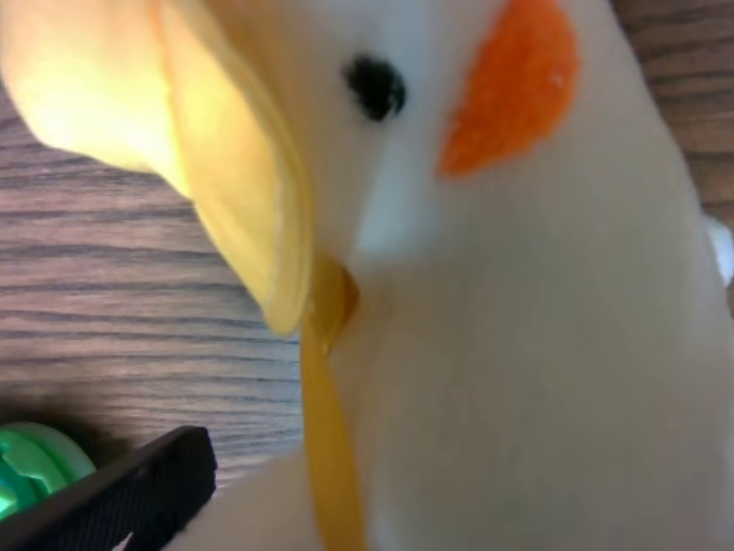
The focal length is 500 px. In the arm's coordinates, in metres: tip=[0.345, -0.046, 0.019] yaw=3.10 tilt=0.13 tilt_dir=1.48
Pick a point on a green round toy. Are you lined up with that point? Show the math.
Green round toy: pixel (19, 461)
Spot straight below the gripper: (441, 361)
Error right in the image ≈ -0.100 m
Error up in the image ≈ -0.021 m
Image right, in the arm's axes = (cos(yaw), sin(yaw)) = (cos(3.10), sin(3.10)) = (-0.999, 0.042)
Image up, in the arm's axes = (-sin(yaw), cos(yaw)) = (-0.042, -0.999)
Move = error right × image right + error up × image up = -0.100 × (-0.999, 0.042) + (-0.021) × (-0.042, -0.999) = (0.101, 0.017) m
Goal = tip + move = (0.345, -0.046) + (0.101, 0.017) = (0.446, -0.029) m
Length of the move = √(0.101² + 0.017²) = 0.102 m
Lined up (within 0.02 m)? 0.102 ≥ 0.02, so no
